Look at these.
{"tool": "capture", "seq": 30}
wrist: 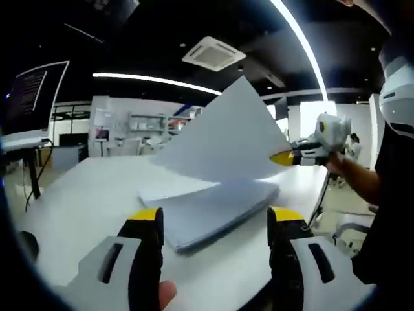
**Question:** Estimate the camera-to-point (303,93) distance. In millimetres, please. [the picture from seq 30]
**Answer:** 3936

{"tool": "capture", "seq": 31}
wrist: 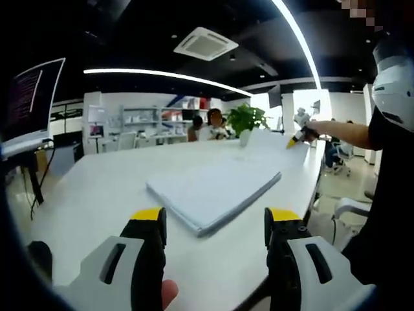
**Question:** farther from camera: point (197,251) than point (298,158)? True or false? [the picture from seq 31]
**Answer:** False

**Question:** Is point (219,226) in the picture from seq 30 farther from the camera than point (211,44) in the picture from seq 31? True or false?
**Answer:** False

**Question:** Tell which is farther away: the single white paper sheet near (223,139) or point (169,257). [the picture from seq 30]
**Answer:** single white paper sheet near (223,139)

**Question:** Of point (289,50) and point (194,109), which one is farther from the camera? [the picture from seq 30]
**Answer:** point (194,109)

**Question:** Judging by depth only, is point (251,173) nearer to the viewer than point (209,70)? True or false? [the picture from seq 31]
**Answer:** True

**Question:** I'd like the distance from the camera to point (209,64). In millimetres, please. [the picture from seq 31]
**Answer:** 3283

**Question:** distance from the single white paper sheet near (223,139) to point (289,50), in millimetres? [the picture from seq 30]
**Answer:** 3111

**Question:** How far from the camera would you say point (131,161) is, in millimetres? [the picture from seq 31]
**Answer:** 592

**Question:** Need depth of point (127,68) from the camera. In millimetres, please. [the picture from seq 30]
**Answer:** 2479

